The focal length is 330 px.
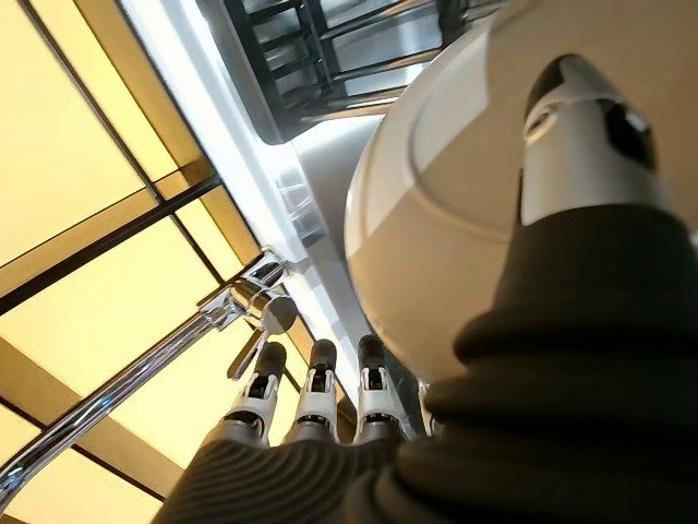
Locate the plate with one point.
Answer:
[435, 217]

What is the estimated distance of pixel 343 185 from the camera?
1.312ft
